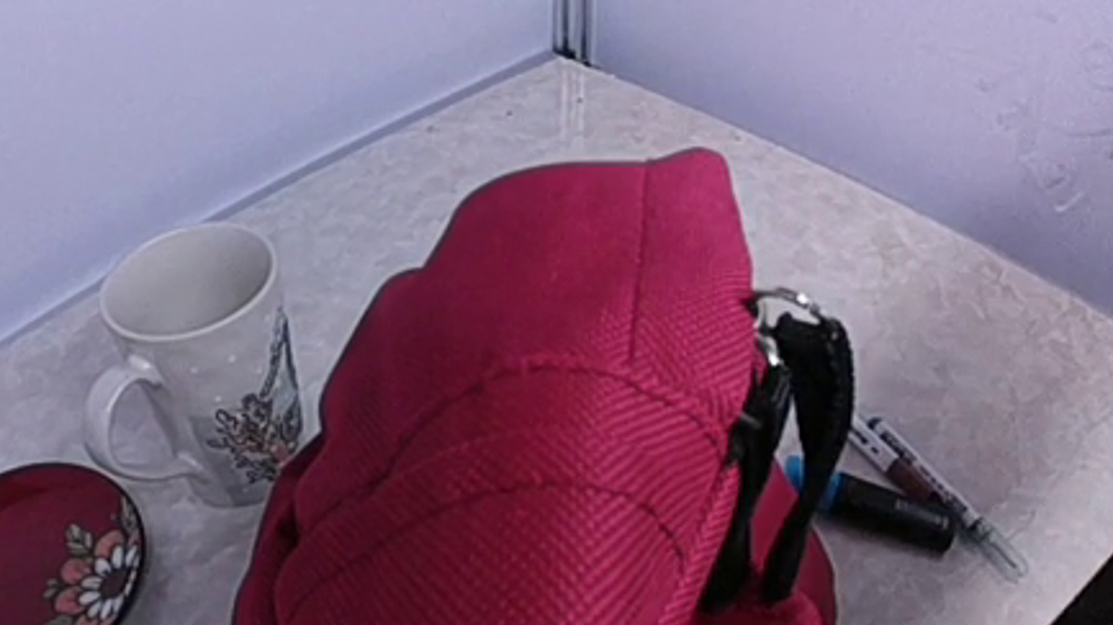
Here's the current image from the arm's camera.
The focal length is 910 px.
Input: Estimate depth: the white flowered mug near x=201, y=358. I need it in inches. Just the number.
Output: 16.2
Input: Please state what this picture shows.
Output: The picture shows a fabric bag on a pale surface, with a mug, a round floral item and some pen-like objects around it.
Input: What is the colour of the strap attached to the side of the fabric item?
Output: The strap is black.
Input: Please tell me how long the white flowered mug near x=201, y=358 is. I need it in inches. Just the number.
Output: 5.7
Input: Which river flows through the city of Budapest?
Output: The Danube
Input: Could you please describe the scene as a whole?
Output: Several everyday objects rest on a mottled, light surface in the corner between two plain panels. A textured fabric item dominates the foreground, with a decorated mug and part of a round floral object to its left. A few slender, pen-like items lie partly hidden to its right.
